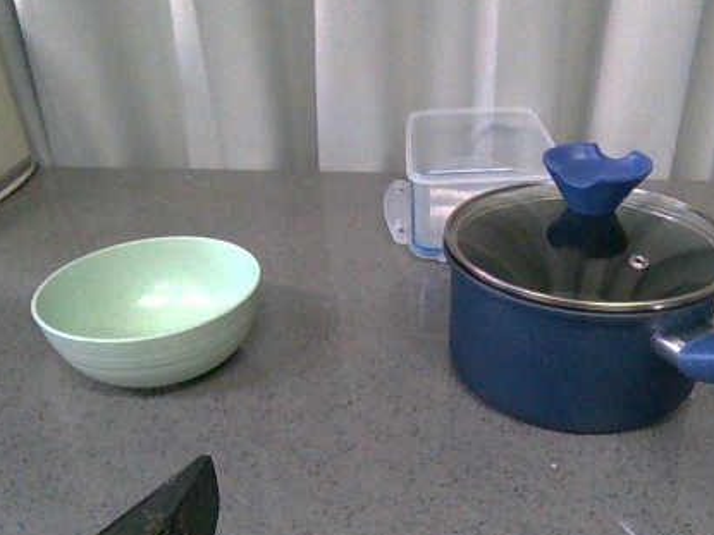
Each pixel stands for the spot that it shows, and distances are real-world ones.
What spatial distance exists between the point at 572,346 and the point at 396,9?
0.49m

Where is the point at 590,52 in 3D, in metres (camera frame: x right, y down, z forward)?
(0.249, -0.229, 0.724)

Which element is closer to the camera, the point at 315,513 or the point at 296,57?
the point at 315,513

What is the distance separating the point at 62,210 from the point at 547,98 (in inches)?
20.30

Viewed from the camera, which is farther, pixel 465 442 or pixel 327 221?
pixel 327 221

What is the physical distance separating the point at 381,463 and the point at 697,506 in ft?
0.55

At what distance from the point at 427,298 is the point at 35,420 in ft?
0.91

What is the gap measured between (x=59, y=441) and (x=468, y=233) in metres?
0.27

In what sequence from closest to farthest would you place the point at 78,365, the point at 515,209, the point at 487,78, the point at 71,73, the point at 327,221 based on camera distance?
1. the point at 78,365
2. the point at 515,209
3. the point at 327,221
4. the point at 487,78
5. the point at 71,73

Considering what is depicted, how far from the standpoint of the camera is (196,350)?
16.20 inches

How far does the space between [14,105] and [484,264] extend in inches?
24.46

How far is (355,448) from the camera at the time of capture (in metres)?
0.38

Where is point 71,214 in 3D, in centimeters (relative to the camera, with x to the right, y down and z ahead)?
(-28.2, -5.2, 72.0)

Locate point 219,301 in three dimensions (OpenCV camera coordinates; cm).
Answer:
(-9.6, 2.5, 49.6)

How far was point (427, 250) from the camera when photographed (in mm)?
586

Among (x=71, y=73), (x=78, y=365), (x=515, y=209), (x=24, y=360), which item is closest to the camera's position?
(x=78, y=365)

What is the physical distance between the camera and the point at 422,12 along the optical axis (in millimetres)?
730

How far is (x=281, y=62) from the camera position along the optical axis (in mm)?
778

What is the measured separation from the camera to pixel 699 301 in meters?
0.34

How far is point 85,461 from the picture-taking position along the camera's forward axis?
1.262 ft

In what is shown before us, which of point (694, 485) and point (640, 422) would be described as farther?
point (640, 422)

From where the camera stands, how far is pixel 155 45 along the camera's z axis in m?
0.78

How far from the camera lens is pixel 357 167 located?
80.1 centimetres
